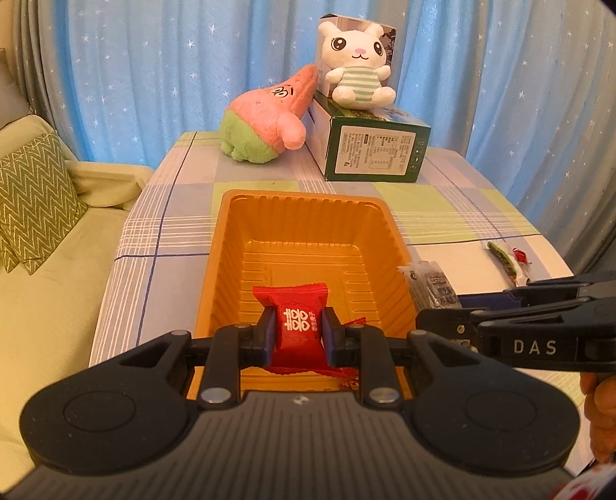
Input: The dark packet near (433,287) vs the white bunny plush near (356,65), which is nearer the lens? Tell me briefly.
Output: Closer: the dark packet
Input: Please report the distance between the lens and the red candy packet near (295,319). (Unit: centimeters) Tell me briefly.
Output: Estimated at 13.5 cm.
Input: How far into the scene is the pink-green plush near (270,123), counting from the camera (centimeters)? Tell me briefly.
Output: About 49.4 cm.
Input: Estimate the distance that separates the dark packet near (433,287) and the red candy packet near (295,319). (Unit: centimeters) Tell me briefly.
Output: Around 10.9 cm.
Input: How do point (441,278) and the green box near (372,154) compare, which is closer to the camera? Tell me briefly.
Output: Point (441,278) is closer to the camera.
